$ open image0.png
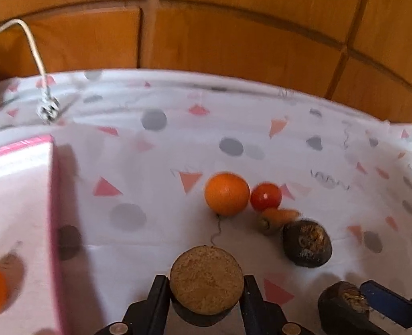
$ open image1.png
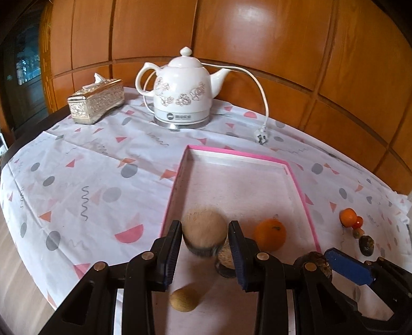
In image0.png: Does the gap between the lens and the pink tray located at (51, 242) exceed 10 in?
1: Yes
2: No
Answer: 2
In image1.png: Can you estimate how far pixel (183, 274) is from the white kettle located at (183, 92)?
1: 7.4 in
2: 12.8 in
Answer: 2
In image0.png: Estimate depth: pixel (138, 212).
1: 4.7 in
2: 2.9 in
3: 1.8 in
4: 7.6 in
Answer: 4
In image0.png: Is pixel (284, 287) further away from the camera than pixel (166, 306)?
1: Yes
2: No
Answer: 1
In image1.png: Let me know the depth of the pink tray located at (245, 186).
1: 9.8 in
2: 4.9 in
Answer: 1
